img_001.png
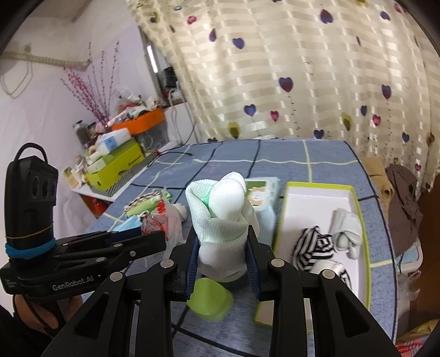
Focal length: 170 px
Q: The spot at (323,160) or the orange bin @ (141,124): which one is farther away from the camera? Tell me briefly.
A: It would be the orange bin @ (141,124).
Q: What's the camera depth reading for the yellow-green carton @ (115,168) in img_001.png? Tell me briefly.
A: Estimated at 0.643m.
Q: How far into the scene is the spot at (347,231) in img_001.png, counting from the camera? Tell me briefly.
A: Estimated at 0.200m.
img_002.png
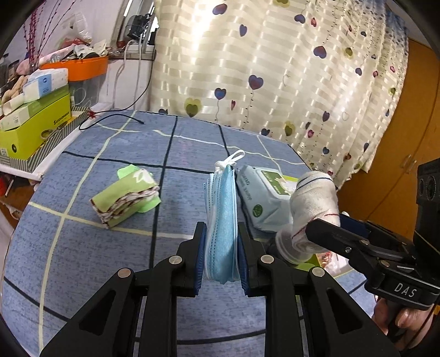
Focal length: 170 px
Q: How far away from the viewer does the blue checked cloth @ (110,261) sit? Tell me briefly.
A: Around 0.177m.
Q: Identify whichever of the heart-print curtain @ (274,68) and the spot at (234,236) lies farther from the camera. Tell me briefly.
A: the heart-print curtain @ (274,68)
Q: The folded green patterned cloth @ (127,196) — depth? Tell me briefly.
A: Around 0.223m.
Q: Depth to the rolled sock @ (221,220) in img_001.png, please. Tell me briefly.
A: Looks like 0.097m.
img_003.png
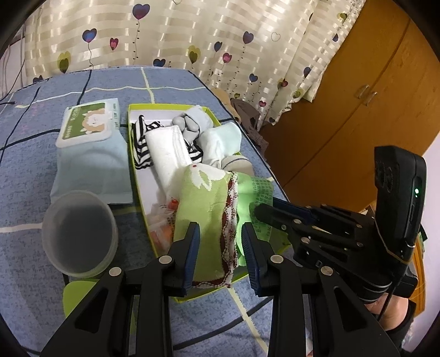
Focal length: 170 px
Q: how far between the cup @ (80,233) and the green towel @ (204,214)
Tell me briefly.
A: 0.113m
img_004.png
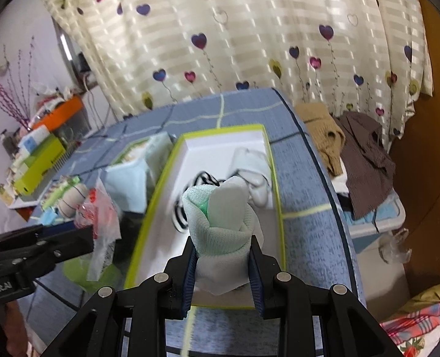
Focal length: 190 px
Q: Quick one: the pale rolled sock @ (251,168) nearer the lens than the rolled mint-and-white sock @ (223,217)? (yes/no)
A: No
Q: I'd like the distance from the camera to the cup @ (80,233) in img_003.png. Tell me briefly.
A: The camera is 0.104m from the cup @ (80,233) in img_003.png.
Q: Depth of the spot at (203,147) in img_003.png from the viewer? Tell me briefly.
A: I'd estimate 0.230m.
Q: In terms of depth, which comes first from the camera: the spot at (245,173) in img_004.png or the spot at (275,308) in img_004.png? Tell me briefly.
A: The spot at (275,308) in img_004.png, I think.
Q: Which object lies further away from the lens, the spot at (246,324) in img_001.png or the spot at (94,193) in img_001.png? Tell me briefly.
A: The spot at (94,193) in img_001.png is more distant.
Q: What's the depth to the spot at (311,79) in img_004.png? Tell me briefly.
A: Estimated at 0.570m.
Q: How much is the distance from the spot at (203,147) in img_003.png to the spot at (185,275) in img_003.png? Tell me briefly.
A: approx 0.183m
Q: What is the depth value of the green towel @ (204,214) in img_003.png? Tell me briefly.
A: 0.138m.
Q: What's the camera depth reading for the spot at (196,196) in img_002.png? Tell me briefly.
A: About 0.316m from the camera.
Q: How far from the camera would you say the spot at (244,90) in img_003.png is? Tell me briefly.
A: I'd estimate 0.794m.
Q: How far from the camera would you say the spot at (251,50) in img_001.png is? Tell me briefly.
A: Looks like 0.494m.
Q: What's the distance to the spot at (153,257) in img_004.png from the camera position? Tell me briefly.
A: It's roughly 0.200m from the lens.
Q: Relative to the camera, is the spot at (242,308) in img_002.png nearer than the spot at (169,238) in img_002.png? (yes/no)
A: Yes
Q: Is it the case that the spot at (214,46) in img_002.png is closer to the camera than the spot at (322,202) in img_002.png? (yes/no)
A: No
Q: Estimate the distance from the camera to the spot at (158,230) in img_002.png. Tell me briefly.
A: Depth: 0.240m.
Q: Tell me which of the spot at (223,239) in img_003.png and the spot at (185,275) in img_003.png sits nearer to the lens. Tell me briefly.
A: I'd say the spot at (185,275) in img_003.png.
